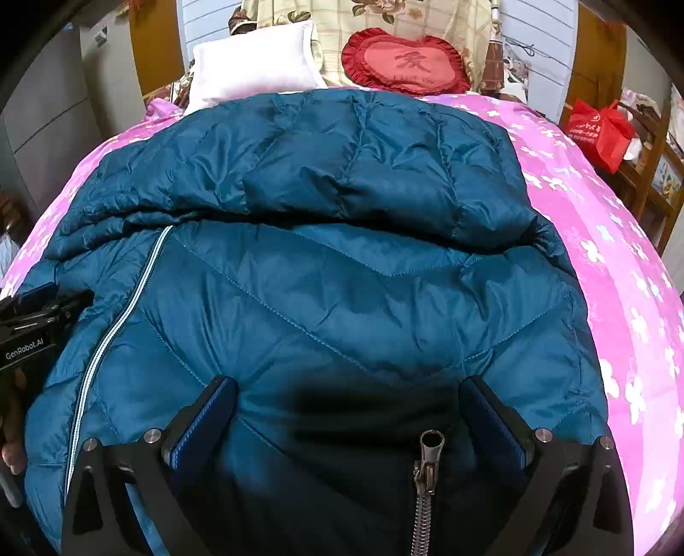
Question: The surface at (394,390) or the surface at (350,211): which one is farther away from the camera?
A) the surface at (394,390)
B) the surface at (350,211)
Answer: B) the surface at (350,211)

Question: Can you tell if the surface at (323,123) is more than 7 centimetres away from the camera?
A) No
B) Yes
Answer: B) Yes

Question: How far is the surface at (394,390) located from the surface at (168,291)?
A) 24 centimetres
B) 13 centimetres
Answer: B) 13 centimetres

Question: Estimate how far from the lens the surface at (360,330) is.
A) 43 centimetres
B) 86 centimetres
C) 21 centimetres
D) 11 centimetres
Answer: D) 11 centimetres

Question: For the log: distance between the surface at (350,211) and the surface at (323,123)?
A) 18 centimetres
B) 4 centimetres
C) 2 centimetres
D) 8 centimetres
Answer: D) 8 centimetres

